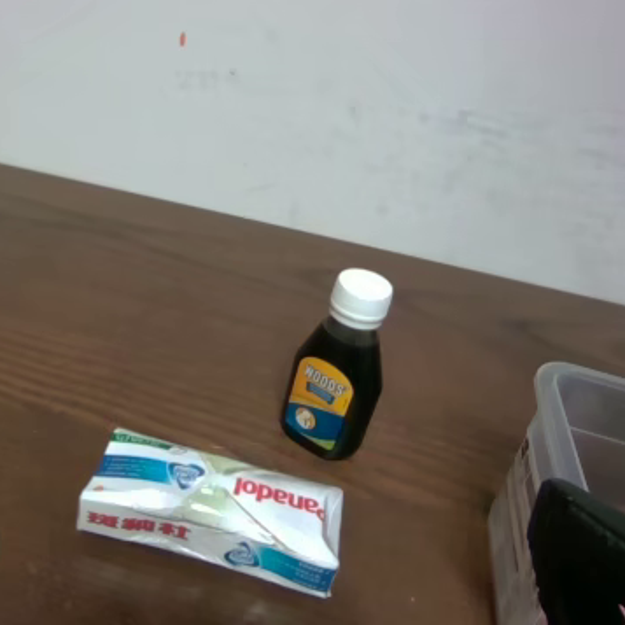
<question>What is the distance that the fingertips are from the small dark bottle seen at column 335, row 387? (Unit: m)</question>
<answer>0.22</answer>
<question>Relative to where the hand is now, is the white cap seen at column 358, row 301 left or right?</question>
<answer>right</answer>
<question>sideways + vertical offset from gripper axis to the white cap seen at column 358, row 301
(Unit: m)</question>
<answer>0.06 to the right, 0.05 down</answer>
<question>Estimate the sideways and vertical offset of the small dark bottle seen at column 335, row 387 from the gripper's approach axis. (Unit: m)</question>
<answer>0.05 to the right, 0.10 down</answer>
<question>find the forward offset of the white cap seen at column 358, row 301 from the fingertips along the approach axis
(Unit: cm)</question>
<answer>19</answer>
